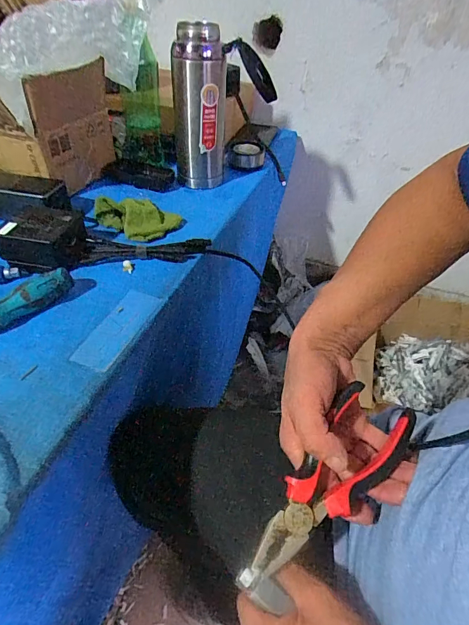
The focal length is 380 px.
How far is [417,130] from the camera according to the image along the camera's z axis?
2.570 ft

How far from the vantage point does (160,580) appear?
0.755 m

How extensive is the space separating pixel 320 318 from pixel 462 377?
76.1 cm

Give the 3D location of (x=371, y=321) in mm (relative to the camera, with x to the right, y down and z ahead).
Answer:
(122, 8, 342)

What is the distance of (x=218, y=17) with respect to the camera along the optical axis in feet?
2.947

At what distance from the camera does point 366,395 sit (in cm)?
90.9

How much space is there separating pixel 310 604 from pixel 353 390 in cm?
15.2

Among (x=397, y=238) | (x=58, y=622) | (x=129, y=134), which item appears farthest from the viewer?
(x=129, y=134)

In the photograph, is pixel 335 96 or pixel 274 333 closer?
pixel 335 96

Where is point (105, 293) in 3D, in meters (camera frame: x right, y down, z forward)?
(-0.149, -0.022, 0.444)

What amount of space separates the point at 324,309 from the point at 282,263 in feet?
2.287

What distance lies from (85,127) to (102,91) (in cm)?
6.1

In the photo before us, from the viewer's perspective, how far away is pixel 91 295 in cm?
43.9

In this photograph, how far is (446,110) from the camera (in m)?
0.751

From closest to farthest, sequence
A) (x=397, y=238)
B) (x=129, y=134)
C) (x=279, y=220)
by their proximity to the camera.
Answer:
(x=397, y=238)
(x=129, y=134)
(x=279, y=220)

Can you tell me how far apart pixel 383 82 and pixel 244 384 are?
29.25 inches

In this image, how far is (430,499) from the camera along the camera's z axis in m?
0.272

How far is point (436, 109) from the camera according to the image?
75.3cm

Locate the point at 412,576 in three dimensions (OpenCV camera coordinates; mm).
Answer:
(117, 174, 254)

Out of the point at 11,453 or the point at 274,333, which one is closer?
the point at 11,453

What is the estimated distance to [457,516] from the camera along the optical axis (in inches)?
9.68

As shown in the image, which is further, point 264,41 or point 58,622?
point 264,41

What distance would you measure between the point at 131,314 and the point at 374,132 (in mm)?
689
